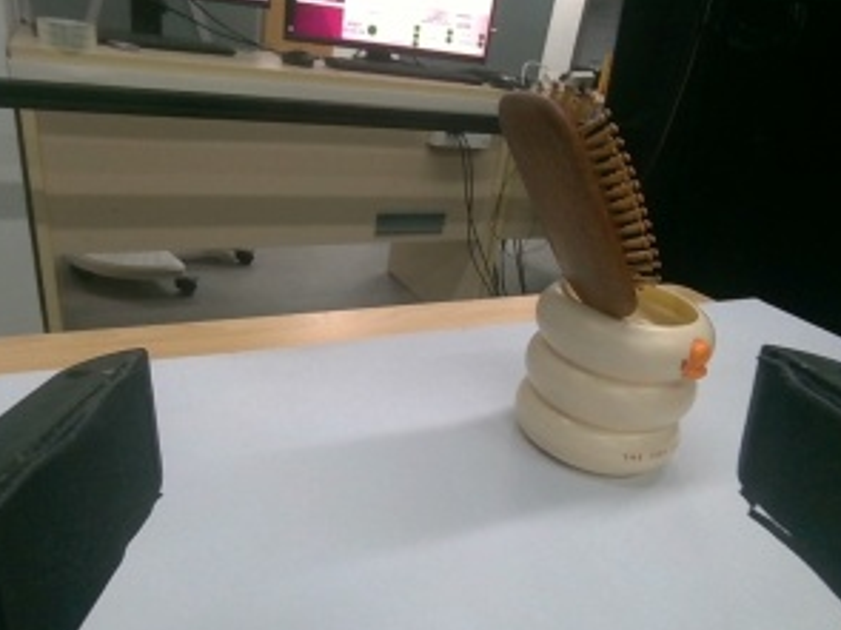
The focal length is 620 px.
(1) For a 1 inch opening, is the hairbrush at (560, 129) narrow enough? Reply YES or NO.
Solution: NO.
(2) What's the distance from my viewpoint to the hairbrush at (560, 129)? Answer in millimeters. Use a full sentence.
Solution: The hairbrush at (560, 129) sits 276 millimeters from the camera.
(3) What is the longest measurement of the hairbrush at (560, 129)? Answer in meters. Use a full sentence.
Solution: A ruler laid along the hairbrush at (560, 129) would read about 0.117 meters.
